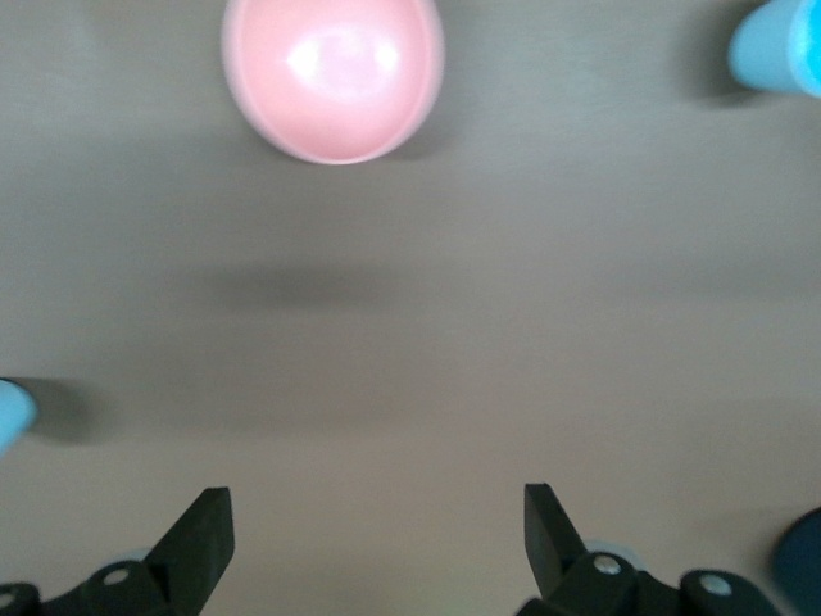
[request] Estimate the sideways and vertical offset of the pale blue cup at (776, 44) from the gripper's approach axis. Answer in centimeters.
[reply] 24.6 right / 21.2 up
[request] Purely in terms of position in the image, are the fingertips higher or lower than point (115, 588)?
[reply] higher
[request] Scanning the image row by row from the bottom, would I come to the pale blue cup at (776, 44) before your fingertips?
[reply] no
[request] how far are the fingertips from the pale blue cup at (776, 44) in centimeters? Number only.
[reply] 37.0
